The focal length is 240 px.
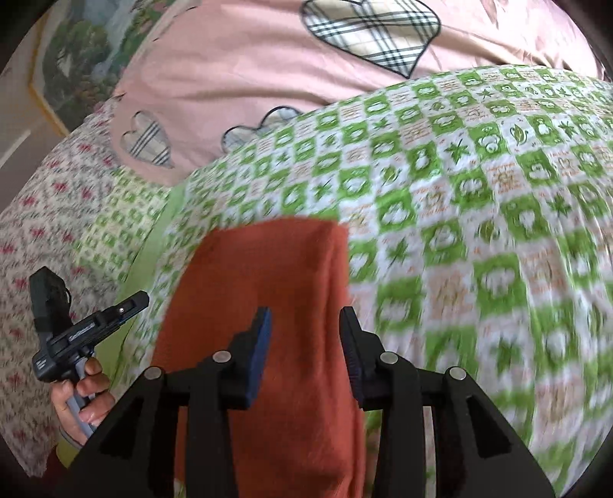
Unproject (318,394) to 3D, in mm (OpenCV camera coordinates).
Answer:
(8, 85, 123)

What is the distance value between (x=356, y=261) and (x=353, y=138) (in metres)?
0.180

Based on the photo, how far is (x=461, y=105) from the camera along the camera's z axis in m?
0.201

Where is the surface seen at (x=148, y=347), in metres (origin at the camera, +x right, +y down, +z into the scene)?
(-0.263, 0.159, 0.312)

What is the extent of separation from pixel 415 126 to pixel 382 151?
5.6 centimetres

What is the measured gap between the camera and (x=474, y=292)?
13.3cm

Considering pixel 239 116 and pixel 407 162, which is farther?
pixel 239 116

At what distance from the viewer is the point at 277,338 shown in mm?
163

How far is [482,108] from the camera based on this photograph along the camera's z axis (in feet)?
0.584

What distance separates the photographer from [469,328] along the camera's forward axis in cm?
12.3

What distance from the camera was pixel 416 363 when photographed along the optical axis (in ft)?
0.446

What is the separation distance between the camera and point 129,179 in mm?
569

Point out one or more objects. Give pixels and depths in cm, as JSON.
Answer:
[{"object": "orange garment", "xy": [290, 332], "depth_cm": 15.8}, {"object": "green-checked bedspread", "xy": [479, 214], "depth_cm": 15.8}]

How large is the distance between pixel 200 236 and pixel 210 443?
1.281 feet

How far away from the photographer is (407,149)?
22.9 cm

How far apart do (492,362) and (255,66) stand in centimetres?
47.8

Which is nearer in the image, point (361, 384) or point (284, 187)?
point (361, 384)

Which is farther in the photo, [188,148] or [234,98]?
[188,148]
